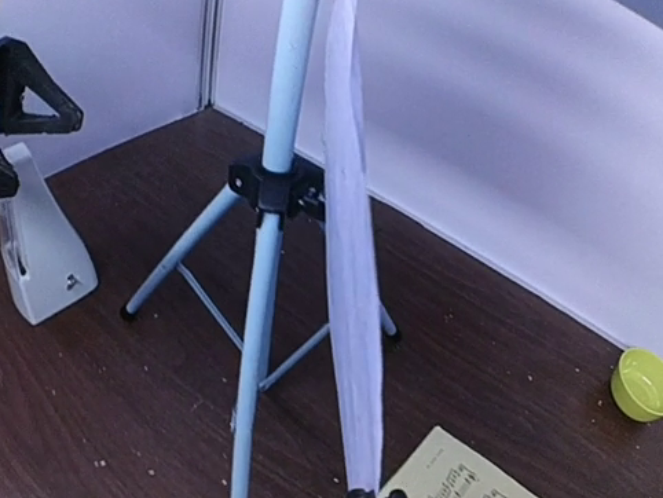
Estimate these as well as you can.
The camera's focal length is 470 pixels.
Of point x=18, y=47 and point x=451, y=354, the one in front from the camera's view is point x=18, y=47.
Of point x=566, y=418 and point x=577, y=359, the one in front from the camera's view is point x=566, y=418.
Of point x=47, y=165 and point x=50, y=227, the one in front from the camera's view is point x=50, y=227.
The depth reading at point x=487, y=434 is 48.5 centimeters.
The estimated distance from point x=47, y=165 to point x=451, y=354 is 73.8 centimeters.
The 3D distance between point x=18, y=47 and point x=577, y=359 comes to 72.0 centimeters.
